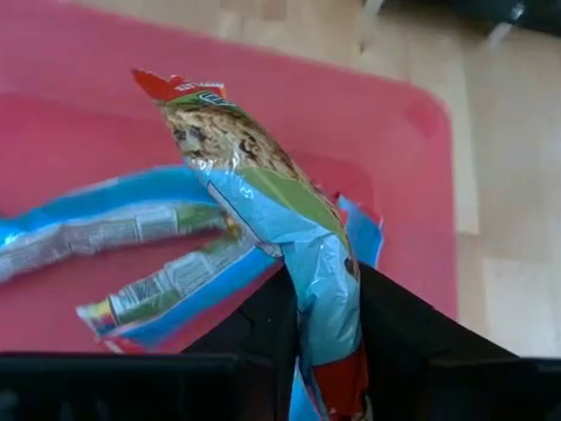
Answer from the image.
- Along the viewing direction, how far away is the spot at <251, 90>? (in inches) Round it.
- 8 in.
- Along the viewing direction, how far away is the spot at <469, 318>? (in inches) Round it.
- 9 in.
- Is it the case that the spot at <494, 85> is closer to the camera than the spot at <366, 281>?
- No.
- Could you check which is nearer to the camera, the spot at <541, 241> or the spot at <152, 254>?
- The spot at <152, 254>.
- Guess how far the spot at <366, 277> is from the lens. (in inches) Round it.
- 4 in.
